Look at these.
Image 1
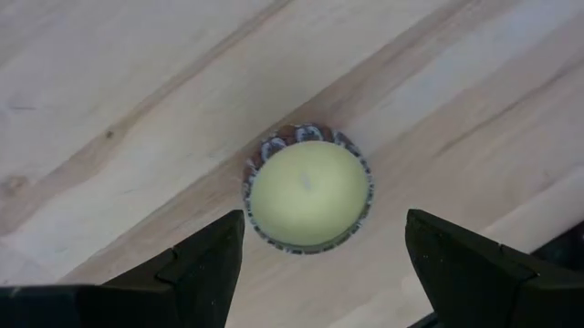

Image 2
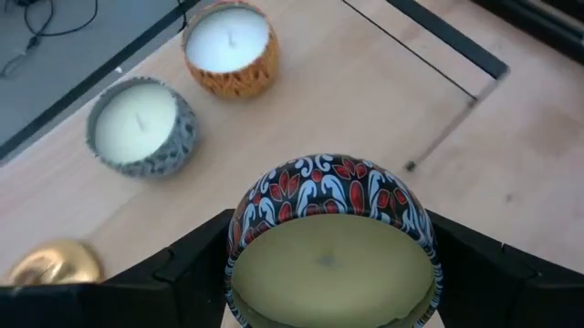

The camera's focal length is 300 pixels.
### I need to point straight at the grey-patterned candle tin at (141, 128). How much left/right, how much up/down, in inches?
4.0 left and 0.7 up

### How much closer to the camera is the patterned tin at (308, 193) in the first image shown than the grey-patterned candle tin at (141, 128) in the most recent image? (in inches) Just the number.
1.5

